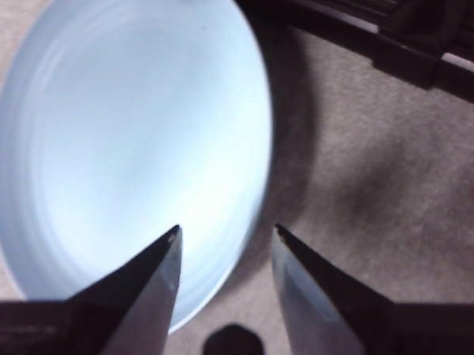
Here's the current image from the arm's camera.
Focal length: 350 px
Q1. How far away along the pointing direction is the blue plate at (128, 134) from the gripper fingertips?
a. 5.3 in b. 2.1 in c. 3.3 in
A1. c

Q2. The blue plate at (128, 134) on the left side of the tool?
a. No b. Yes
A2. b

